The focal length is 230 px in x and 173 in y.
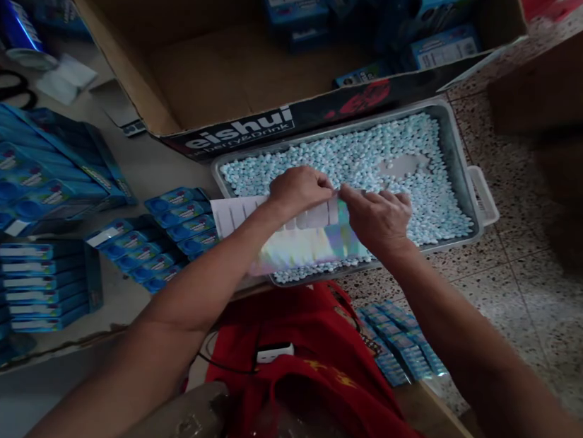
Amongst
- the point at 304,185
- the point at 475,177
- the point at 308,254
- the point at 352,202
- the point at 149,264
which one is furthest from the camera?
the point at 475,177

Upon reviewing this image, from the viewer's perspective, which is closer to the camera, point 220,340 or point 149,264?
point 149,264

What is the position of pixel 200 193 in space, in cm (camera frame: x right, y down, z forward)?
(-17.7, -6.3, 44.0)

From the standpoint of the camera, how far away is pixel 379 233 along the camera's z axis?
317 millimetres

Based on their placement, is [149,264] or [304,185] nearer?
[304,185]

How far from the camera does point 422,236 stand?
512 mm

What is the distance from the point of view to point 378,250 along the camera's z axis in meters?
0.327

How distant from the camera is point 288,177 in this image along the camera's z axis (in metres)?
0.322

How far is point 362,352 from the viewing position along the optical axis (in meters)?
0.435

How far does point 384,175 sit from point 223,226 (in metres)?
0.369

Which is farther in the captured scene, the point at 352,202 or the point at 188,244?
the point at 188,244

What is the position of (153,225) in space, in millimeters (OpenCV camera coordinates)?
(-275, 18, 451)

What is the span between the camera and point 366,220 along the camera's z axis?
1.040 feet

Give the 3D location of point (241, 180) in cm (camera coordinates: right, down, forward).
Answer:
(-10.3, -10.4, 47.2)

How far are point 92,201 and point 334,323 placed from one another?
1.804 ft

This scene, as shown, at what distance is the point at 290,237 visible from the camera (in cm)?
47.7

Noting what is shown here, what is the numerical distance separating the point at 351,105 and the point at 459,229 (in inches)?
16.42

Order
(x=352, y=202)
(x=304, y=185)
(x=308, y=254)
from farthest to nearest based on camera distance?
(x=308, y=254)
(x=352, y=202)
(x=304, y=185)

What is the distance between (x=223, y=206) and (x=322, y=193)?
14.8cm

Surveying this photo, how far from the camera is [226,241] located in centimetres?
28.1

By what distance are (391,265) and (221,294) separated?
0.778 feet

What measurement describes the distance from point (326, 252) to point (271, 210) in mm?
244

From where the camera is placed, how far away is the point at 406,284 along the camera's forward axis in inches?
12.41
